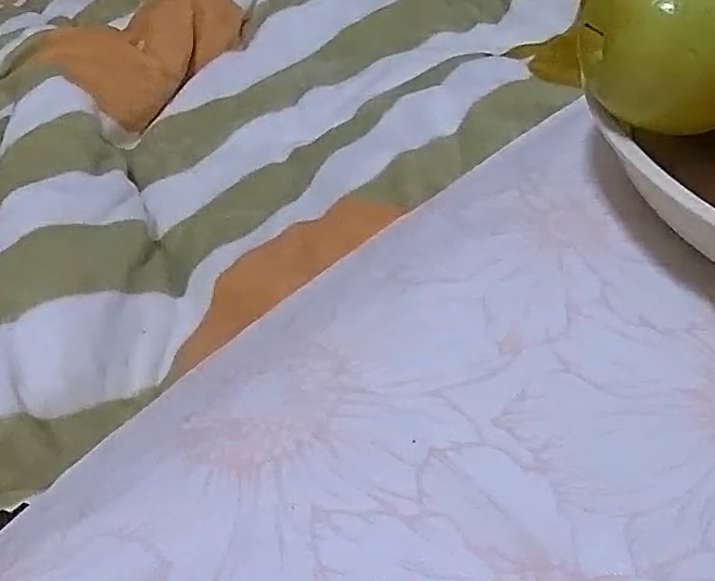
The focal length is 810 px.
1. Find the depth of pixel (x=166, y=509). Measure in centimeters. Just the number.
19.6
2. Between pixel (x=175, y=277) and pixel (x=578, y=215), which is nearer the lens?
pixel (x=578, y=215)
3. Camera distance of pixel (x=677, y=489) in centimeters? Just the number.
17.8
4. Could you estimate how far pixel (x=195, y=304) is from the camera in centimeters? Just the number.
51.3
